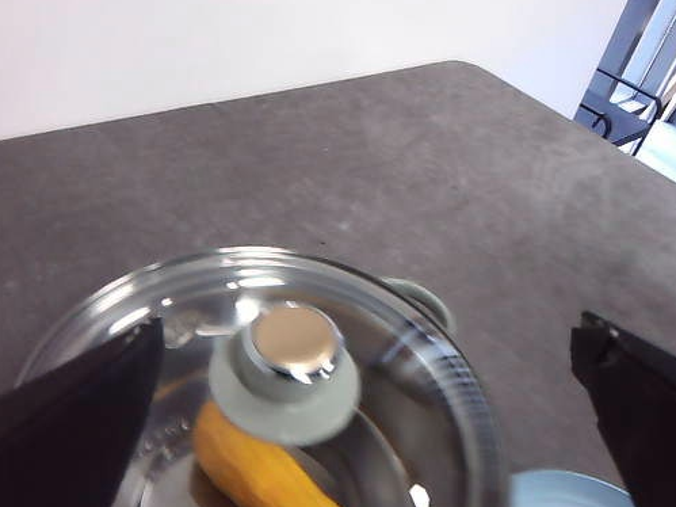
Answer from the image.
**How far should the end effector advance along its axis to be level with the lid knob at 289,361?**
~11.5 centimeters

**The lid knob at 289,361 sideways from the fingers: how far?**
3.6 centimeters to the left

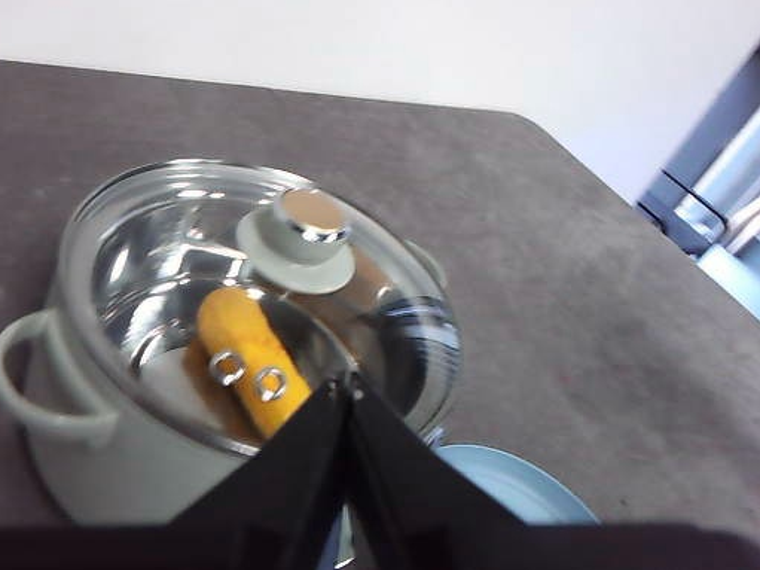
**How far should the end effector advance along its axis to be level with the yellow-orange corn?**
~26.0 centimeters

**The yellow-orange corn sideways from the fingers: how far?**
5.7 centimeters to the left

